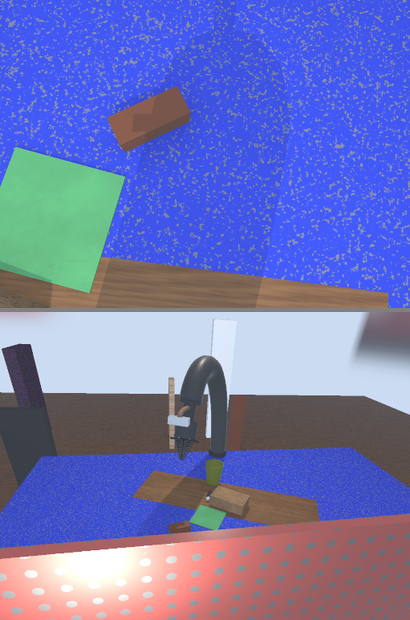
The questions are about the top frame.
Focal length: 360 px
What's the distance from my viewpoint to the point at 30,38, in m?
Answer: 0.344 meters.
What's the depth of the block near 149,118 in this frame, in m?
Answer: 0.306 meters.
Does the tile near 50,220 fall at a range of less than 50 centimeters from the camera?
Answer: Yes.
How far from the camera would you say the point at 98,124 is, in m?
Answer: 0.333 meters.
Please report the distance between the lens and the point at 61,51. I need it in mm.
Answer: 344 millimeters.
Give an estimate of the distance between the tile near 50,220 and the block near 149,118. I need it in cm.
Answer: 12.3 centimeters.
